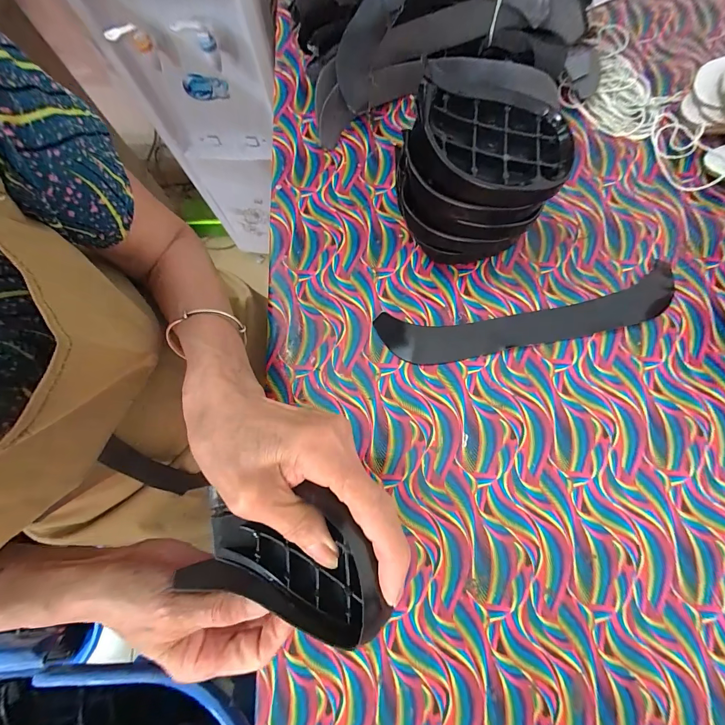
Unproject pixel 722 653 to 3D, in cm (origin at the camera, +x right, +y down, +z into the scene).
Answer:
(27.5, 22.2, 25.7)

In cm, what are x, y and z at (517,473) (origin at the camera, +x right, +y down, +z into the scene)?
(13.4, 9.6, 29.2)

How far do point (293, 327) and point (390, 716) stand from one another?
1.062 ft

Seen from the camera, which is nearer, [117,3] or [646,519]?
[646,519]

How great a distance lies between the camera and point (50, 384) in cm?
15.8

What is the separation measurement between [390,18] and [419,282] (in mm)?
274

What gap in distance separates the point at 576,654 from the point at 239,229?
1.10m

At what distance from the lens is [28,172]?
0.20 m

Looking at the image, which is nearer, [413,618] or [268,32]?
[413,618]

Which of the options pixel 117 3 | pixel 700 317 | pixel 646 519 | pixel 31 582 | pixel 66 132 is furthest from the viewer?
pixel 117 3

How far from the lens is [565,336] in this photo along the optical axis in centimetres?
32.1

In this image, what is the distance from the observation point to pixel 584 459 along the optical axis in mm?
295

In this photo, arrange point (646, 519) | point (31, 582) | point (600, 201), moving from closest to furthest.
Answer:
point (31, 582) < point (646, 519) < point (600, 201)

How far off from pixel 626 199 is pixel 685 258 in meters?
0.09

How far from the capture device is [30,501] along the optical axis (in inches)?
8.97

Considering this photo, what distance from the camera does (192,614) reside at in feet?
0.68

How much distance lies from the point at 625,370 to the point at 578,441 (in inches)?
3.32

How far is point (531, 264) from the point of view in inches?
13.51

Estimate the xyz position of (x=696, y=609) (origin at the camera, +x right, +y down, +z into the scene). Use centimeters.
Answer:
(26.2, 19.4, 26.5)

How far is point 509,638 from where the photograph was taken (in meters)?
0.26

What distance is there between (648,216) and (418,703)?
49.7cm

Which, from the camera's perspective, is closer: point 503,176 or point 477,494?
point 503,176

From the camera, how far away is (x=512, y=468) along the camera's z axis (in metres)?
0.29
